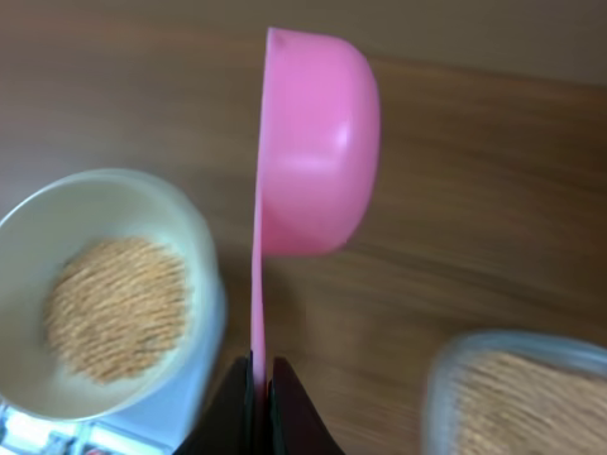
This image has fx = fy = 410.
Find the depth of point [75, 230]. 30.8 centimetres.
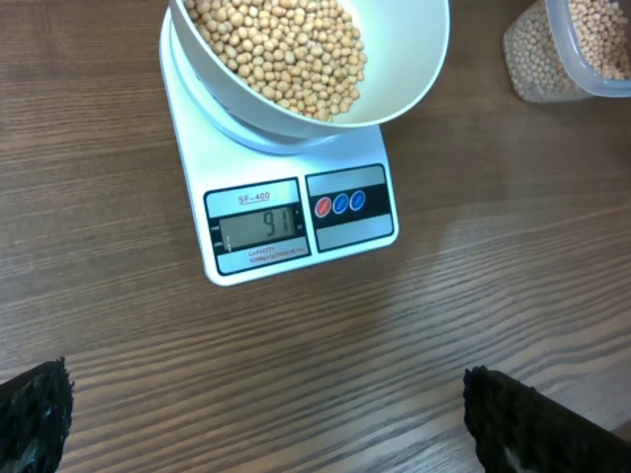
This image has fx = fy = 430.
Find the depth of point [580, 309]. 43.3 centimetres.
